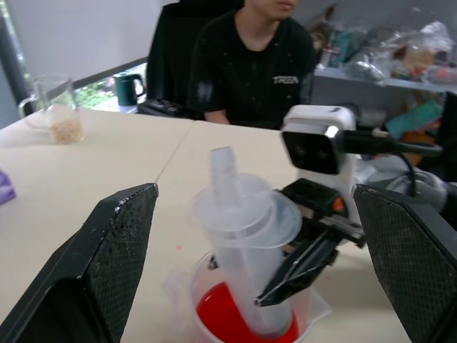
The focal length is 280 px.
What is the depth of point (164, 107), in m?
1.016
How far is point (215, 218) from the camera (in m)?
0.139
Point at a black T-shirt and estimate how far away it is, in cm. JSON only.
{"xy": [250, 72], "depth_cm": 90.8}
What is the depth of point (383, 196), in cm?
8.3
